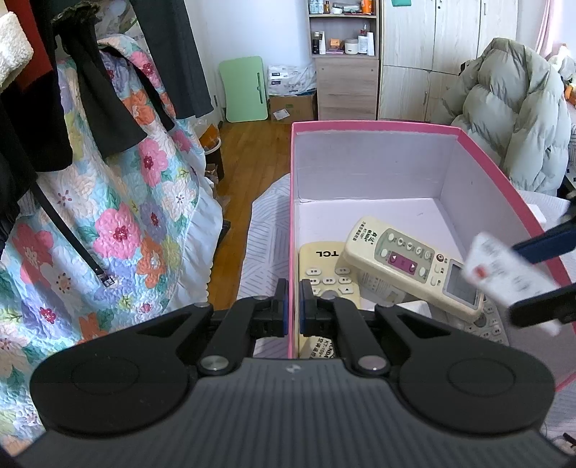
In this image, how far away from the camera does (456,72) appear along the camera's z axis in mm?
1480

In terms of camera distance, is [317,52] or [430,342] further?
[317,52]

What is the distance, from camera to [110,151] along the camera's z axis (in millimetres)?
617

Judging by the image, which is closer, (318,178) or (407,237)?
(407,237)

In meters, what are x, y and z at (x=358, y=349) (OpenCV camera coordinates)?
(0.018, 0.033, 0.065)

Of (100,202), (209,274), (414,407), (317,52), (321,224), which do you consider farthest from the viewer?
(317,52)

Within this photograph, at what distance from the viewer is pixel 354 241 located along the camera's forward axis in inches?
9.08

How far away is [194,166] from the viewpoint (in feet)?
3.551

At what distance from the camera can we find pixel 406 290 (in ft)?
0.678

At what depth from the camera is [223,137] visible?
212.1 cm

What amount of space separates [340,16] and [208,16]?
3.544 ft

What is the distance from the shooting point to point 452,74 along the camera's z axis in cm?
149.7

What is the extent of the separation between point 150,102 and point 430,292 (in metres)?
0.971

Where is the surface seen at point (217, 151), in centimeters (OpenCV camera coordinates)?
(-44.4, -43.5, 153.0)

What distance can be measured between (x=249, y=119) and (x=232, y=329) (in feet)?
8.127

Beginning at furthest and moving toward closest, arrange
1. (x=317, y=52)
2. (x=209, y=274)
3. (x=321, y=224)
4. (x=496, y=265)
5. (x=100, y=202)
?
(x=317, y=52) > (x=209, y=274) > (x=100, y=202) > (x=321, y=224) > (x=496, y=265)

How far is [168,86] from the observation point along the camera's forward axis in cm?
72.7

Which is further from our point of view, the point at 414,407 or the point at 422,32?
the point at 422,32

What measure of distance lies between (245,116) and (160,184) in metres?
1.641

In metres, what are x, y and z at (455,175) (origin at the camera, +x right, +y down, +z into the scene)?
(0.203, -0.060, 0.285)

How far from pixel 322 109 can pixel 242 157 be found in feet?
2.349

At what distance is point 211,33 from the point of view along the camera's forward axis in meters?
1.767

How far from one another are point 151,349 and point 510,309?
0.525ft
